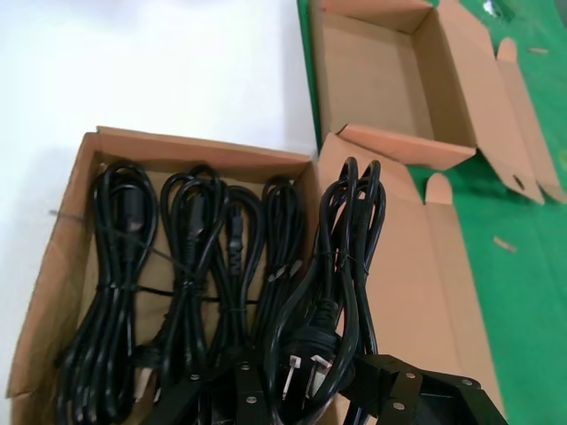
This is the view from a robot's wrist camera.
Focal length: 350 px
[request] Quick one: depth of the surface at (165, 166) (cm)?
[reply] 31 cm
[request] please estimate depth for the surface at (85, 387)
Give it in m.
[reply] 0.21 m
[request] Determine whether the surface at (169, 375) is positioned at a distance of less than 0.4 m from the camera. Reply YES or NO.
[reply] YES
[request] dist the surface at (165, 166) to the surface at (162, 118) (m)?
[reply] 0.06 m
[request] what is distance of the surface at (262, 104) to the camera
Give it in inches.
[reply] 15 in
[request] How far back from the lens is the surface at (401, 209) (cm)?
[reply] 40 cm
